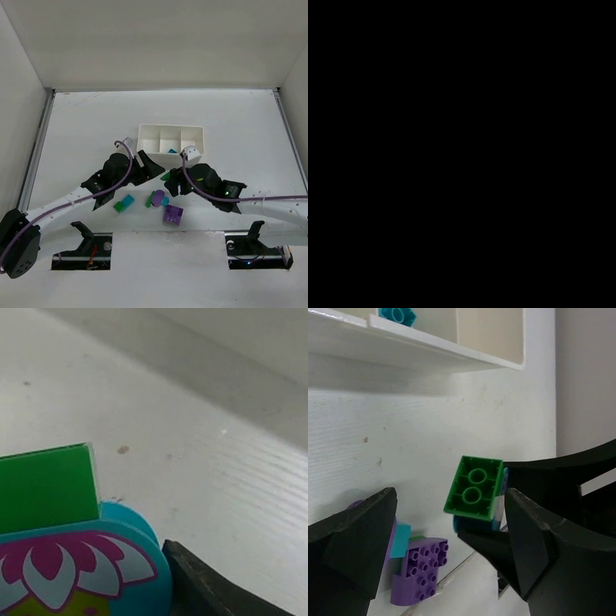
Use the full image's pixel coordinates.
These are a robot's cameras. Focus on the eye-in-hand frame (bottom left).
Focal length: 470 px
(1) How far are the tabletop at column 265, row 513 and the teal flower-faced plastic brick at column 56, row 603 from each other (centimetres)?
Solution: ~14.8 centimetres
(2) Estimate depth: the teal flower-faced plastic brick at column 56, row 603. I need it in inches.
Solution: ~4.4 inches
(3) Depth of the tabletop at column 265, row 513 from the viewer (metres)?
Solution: ~0.238 metres
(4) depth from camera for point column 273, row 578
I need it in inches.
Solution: ~9.1 inches
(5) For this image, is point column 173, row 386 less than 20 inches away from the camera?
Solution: yep
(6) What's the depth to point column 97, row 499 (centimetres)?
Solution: ~12.0 centimetres
